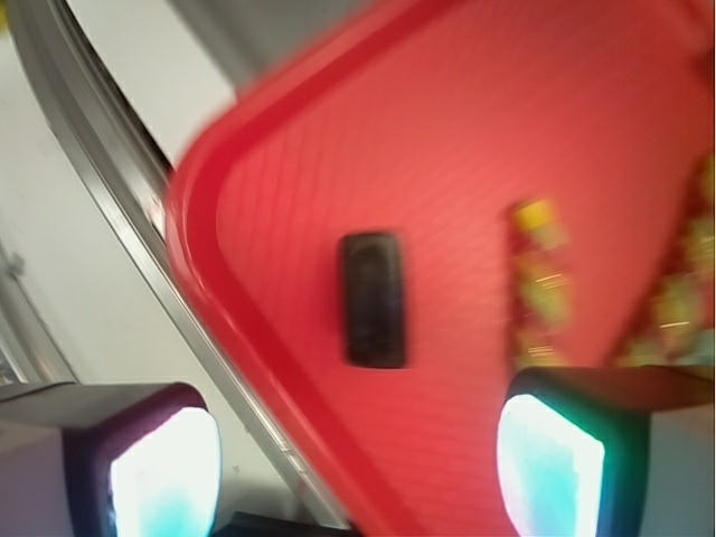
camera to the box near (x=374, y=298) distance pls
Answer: about 0.166 metres
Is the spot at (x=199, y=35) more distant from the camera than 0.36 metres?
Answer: no
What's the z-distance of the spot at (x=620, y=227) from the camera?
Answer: about 0.193 metres
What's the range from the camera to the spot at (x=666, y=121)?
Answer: about 0.192 metres
